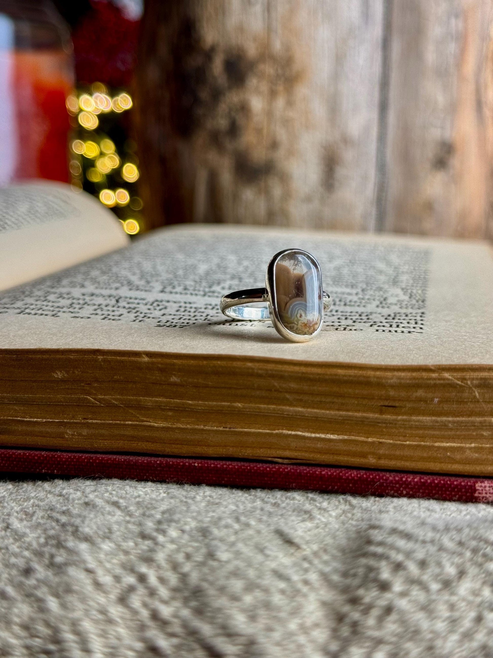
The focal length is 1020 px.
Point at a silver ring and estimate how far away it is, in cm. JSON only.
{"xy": [285, 297], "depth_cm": 19.6}
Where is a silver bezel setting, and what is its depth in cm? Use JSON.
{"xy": [274, 301], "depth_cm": 19.6}
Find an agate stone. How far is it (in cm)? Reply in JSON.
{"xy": [298, 293], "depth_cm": 19.6}
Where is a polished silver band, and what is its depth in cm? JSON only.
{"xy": [256, 299], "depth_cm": 20.3}
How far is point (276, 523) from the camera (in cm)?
18.0
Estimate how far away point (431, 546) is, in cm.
17.2
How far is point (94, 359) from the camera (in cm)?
18.9
